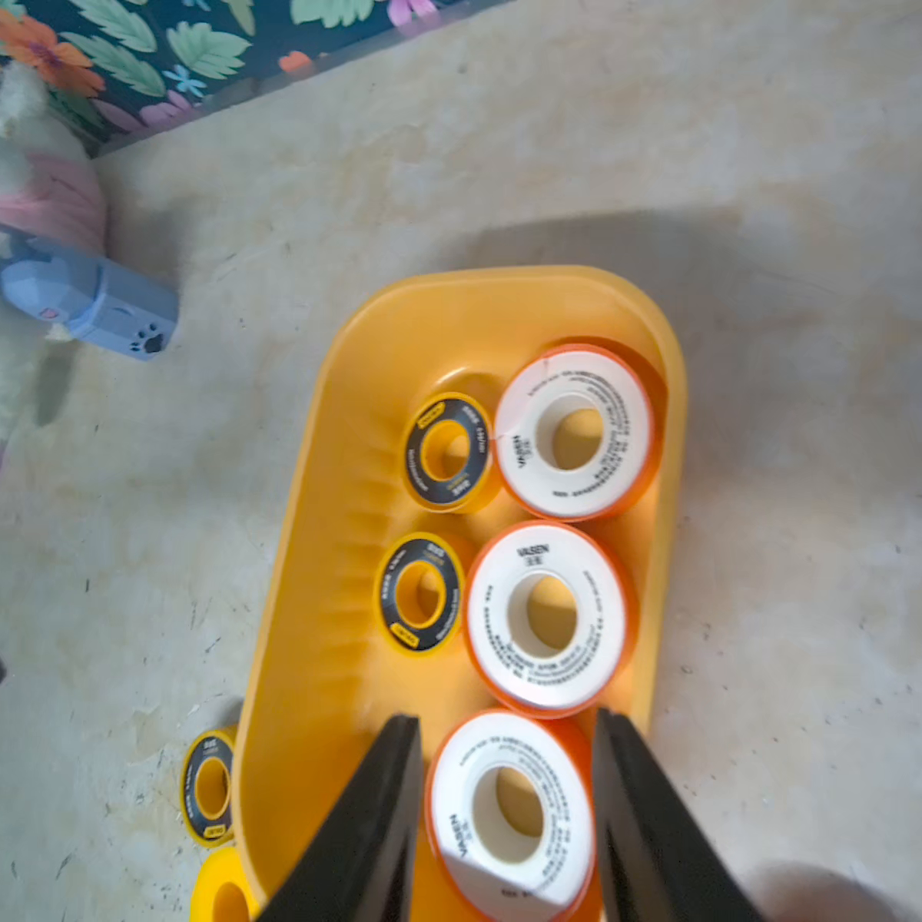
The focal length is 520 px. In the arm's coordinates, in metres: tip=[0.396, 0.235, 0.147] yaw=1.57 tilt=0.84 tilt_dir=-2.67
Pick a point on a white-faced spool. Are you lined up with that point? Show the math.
White-faced spool: pixel (510, 820)
Where the gripper would land if lowered straight down: (625, 673)
Offset right in the image ≈ -0.056 m
Offset up in the image ≈ -0.059 m
Image right, in the arm's axes = (cos(yaw), sin(yaw)) = (cos(1.57), sin(1.57)) = (0.001, 1.000)
Image up, in the arm's axes = (-sin(yaw), cos(yaw)) = (-1.000, 0.001)
Move = offset right · image right + offset up · image up = -0.056 · (0.001, 1.000) + (-0.059) · (-1.000, 0.001) = (0.059, -0.056) m
Target = tip + move = (0.396, 0.235) + (0.059, -0.056) = (0.455, 0.179) m
Distance to move = √(0.059² + (-0.056)²) = 0.081 m
Lined up (within 0.02 m)? 0.081 ≥ 0.02, so no
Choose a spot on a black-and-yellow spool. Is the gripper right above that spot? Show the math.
Black-and-yellow spool: pixel (208, 798)
Where the gripper would land if lowered straight down: (625, 673)
Offset right in the image ≈ -0.237 m
Offset up in the image ≈ -0.076 m
Image right, in the arm's axes = (cos(yaw), sin(yaw)) = (cos(1.57), sin(1.57)) = (0.001, 1.000)
Image up, in the arm's axes = (-sin(yaw), cos(yaw)) = (-1.000, 0.001)
Move = offset right · image right + offset up · image up = -0.237 · (0.001, 1.000) + (-0.076) · (-1.000, 0.001) = (0.076, -0.237) m
Target = tip + move = (0.396, 0.235) + (0.076, -0.237) = (0.472, -0.002) m
Distance to move = √(0.076² + (-0.237)²) = 0.249 m
Lined up (within 0.02 m)? 0.249 ≥ 0.02, so no
